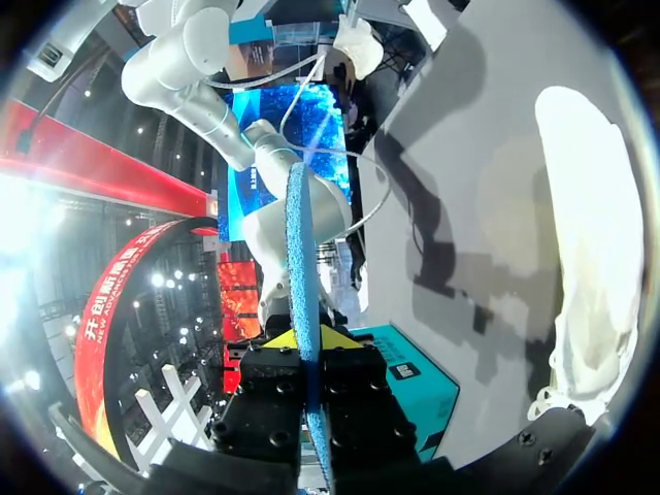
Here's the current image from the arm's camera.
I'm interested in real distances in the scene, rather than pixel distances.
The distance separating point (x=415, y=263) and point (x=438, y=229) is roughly 0.4 ft.
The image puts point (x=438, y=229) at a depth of 1.2 ft.
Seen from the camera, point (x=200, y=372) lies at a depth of 16.0 ft.
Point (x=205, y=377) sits 16.4 ft from the camera.
